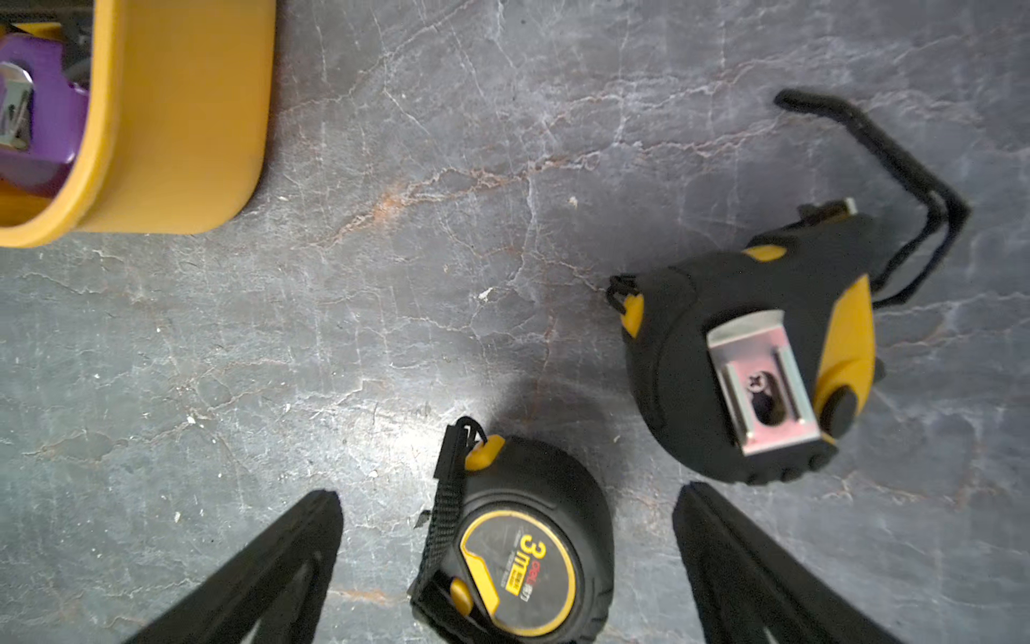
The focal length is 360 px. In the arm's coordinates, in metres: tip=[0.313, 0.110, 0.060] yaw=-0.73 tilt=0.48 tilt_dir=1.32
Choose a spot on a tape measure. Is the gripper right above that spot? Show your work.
Tape measure: pixel (523, 575)
Going straight down, the gripper lands at: (524, 479)
Offset right in the image: about 0.001 m
Offset up in the image: about -0.027 m
Image right, in the arm's axes = (cos(yaw), sin(yaw)) = (cos(-0.73), sin(-0.73)) = (0.745, -0.667)
Image up, in the arm's axes = (-sin(yaw), cos(yaw)) = (0.667, 0.745)
Move = offset right * image right + offset up * image up = 0.001 * (0.745, -0.667) + (-0.027) * (0.667, 0.745) = (-0.017, -0.021) m
New position = tip + move = (0.313, 0.110) + (-0.017, -0.021) = (0.296, 0.089) m
Distance to move = sqrt((-0.017)^2 + (-0.021)^2) = 0.027 m
Lined up (within 0.02 m)? 0.027 >= 0.02, so no
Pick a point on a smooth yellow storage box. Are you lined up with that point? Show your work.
Smooth yellow storage box: pixel (166, 170)
Going straight down, the gripper lands at: (524, 479)
Offset right in the image: about -0.128 m
Offset up in the image: about 0.095 m
Image right, in the arm's axes = (cos(yaw), sin(yaw)) = (cos(-0.73), sin(-0.73)) = (0.745, -0.667)
Image up, in the arm's axes = (-sin(yaw), cos(yaw)) = (0.667, 0.745)
Move = offset right * image right + offset up * image up = -0.128 * (0.745, -0.667) + 0.095 * (0.667, 0.745) = (-0.032, 0.156) m
New position = tip + move = (0.313, 0.110) + (-0.032, 0.156) = (0.281, 0.266) m
Distance to move = sqrt((-0.032)^2 + 0.156^2) = 0.159 m
Lined up (within 0.02 m)? 0.159 >= 0.02, so no
